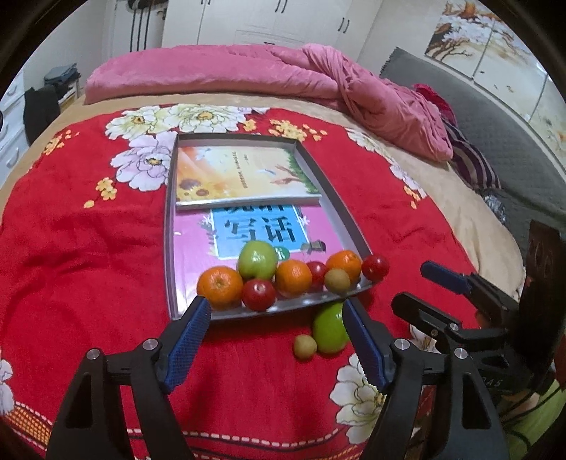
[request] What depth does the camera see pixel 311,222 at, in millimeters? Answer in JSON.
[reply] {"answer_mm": 296}
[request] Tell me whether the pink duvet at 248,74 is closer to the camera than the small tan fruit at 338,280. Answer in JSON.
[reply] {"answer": false}
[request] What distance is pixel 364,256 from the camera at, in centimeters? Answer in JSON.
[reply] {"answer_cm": 25.6}
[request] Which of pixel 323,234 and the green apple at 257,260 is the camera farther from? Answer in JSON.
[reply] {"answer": "pixel 323,234"}
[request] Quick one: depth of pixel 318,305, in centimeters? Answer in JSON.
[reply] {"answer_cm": 21.8}
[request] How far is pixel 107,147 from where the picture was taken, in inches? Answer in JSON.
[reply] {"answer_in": 10.6}
